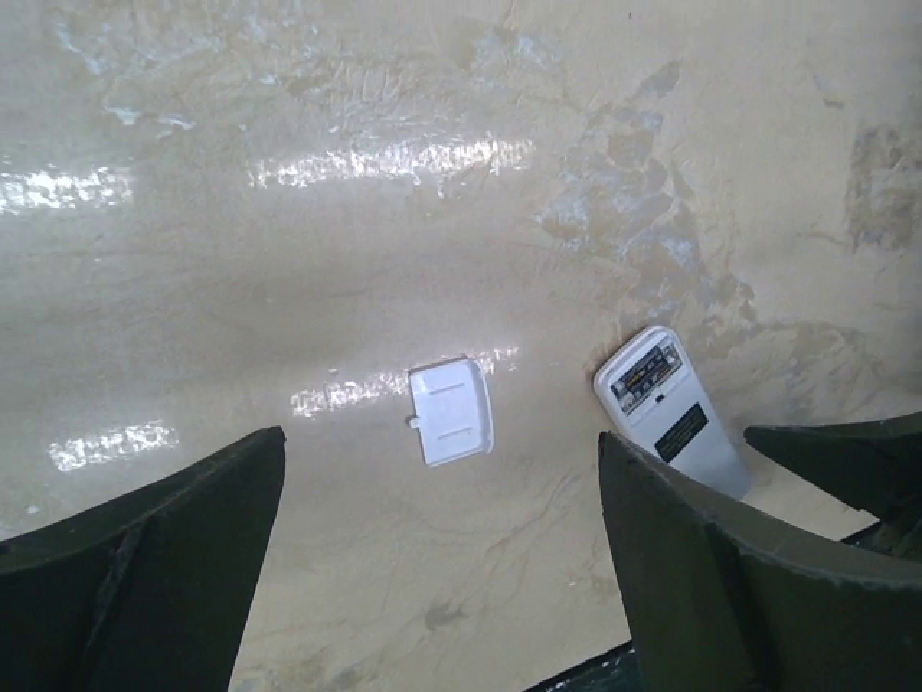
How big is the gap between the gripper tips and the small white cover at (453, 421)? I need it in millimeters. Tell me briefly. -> Approximately 129 mm.
